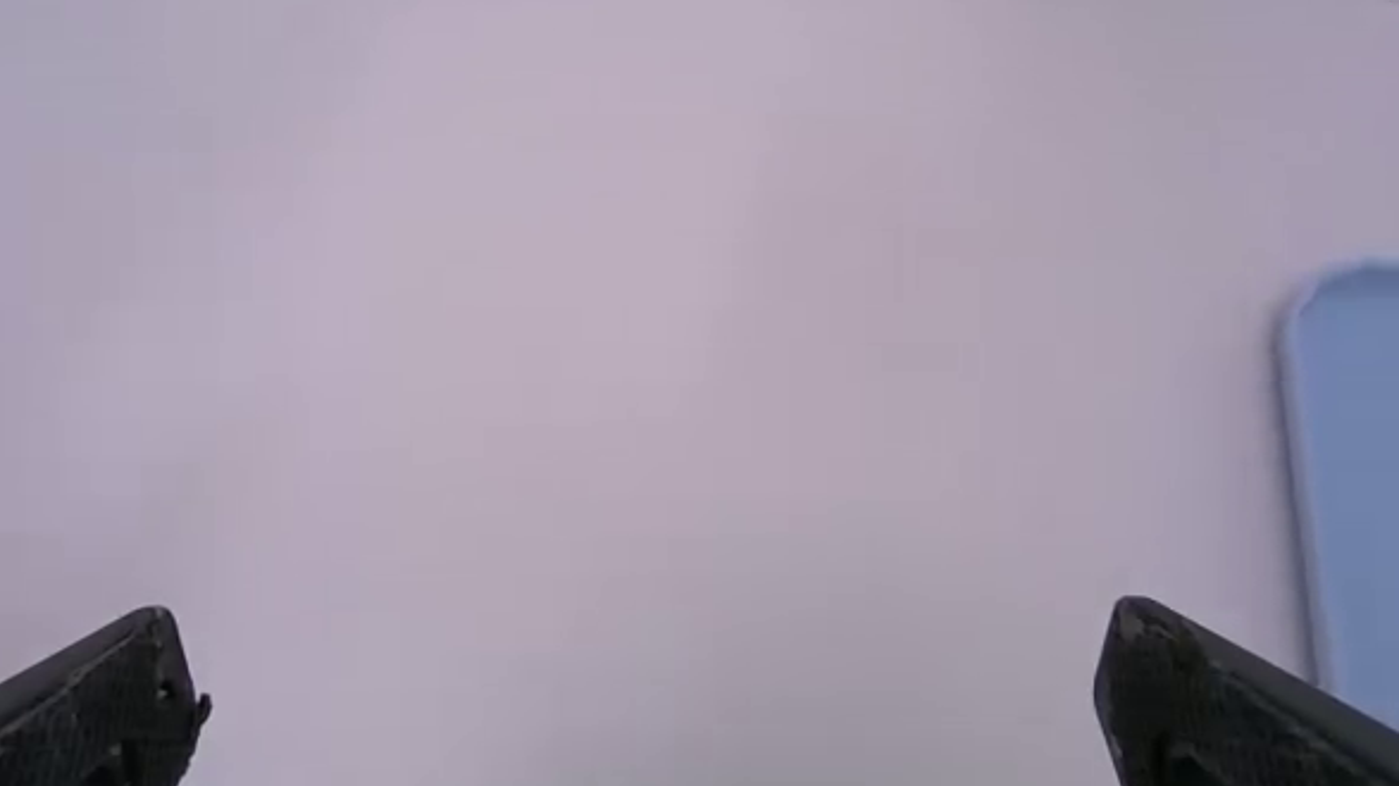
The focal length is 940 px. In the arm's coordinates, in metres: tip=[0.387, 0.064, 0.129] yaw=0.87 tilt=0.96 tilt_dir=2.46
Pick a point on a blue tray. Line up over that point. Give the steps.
Blue tray: at (1342, 322)
Where the gripper would land: (673, 766)
Error right in the picture ≈ 0.208 m
Error up in the picture ≈ 0.119 m
Picture right, in the arm's axes = (cos(yaw), sin(yaw)) = (cos(0.87), sin(0.87)) = (0.645, 0.764)
Picture up, in the arm's axes = (-sin(yaw), cos(yaw)) = (-0.764, 0.645)
Move = error right · picture right + error up · picture up = 0.208 · (0.645, 0.764) + 0.119 · (-0.764, 0.645) = (0.043, 0.236) m
New position = tip + move = (0.387, 0.064) + (0.043, 0.236) = (0.430, 0.300) m
Length of the move = √(0.043² + 0.236²) = 0.240 m
Lined up to begin with (within 0.02 m)? 0.240 ≥ 0.02, so no
